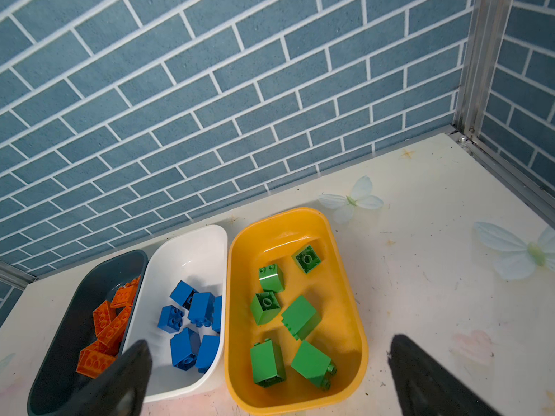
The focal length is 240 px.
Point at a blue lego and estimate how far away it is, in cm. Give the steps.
Pixel: (186, 340)
Endpoints: (170, 344), (198, 352)
Size in the image = √((198 - 170)² + (352 - 344)²) = 29 px
Actual size ≈ 4.6 cm
Distance = focal length · actual size / size in the image = 240 · 4.6 / 29 = 38.1 cm
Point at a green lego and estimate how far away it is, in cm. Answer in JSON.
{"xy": [313, 364], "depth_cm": 28.4}
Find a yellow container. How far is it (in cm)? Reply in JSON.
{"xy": [272, 239], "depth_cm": 43.7}
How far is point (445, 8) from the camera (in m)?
0.376
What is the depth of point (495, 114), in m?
0.441
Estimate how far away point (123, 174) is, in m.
0.525
